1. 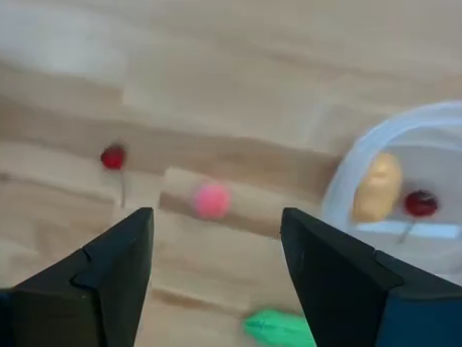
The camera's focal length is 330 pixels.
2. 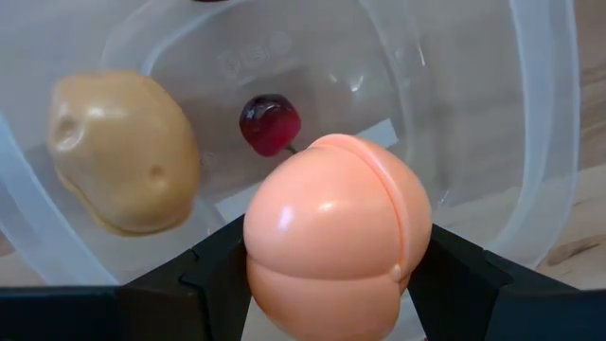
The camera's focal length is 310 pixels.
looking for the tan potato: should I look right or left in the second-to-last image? right
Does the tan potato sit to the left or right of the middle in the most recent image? left
